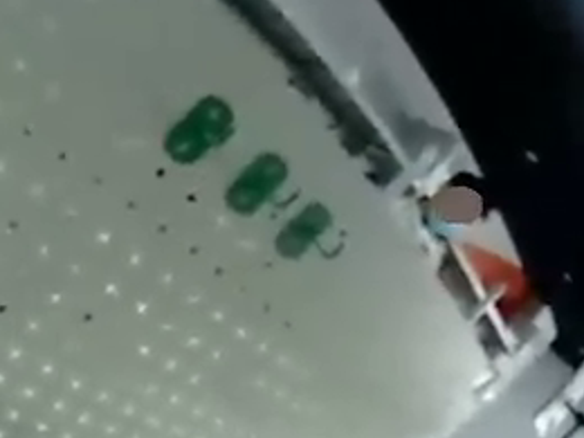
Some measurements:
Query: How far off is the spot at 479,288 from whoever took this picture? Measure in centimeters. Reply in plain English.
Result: The distance between the lens and the spot at 479,288 is 349.1 cm.
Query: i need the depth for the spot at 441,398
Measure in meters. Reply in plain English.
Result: The spot at 441,398 lies at roughly 0.497 m from the camera.
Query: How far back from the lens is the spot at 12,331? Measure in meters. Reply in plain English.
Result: Seen from the camera, the spot at 12,331 lies at a depth of 0.267 m.
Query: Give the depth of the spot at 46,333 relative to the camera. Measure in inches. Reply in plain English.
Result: From the lens, the spot at 46,333 is about 11.0 in away.
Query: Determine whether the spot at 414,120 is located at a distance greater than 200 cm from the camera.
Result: Yes.
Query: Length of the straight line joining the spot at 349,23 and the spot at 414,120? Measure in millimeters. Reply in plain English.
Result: Between the spot at 349,23 and the spot at 414,120, the distance is 878 mm.
